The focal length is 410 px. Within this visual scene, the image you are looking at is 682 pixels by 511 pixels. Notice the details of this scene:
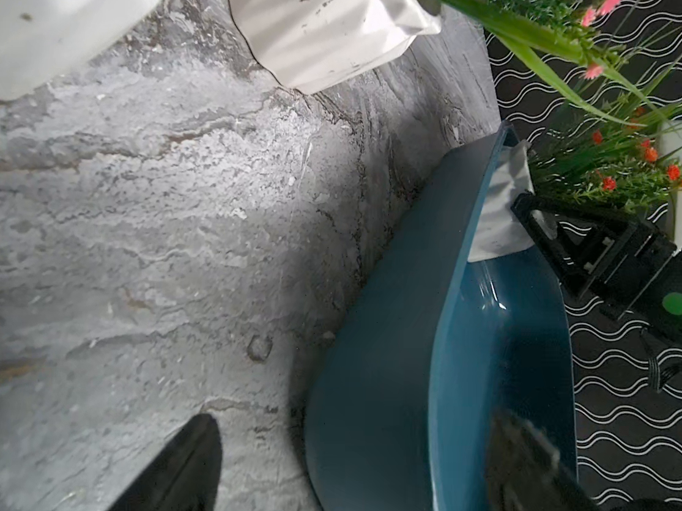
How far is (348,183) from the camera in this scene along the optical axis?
0.843 feet

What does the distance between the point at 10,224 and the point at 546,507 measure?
0.453 feet

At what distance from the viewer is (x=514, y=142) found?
33.9cm

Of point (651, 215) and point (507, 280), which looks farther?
point (507, 280)

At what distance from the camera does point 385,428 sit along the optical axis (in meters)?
0.152

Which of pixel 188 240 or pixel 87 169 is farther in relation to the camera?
pixel 188 240

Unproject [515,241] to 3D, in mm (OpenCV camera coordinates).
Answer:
(149, -13, 343)

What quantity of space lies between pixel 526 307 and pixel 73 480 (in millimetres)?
417

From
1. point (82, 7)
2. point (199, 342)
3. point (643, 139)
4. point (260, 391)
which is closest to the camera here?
point (82, 7)

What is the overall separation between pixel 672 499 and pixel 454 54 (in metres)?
0.698

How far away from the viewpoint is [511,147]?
334 millimetres

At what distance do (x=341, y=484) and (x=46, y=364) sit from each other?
0.109m

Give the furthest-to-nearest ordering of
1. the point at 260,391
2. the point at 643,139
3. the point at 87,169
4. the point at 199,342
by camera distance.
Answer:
the point at 643,139
the point at 260,391
the point at 199,342
the point at 87,169

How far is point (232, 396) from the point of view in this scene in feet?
0.548

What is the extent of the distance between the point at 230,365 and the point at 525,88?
30.22 inches

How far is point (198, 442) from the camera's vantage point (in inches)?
3.49

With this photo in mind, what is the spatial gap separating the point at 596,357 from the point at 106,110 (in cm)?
78.7

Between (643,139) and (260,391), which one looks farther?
(643,139)

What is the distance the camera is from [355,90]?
281 mm

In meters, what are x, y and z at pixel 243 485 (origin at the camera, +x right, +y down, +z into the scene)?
(-0.037, 0.080, 0.168)

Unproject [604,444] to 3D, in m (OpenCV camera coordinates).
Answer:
(0.435, 0.286, 0.695)

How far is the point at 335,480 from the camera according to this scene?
170 mm

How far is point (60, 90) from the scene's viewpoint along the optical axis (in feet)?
0.412
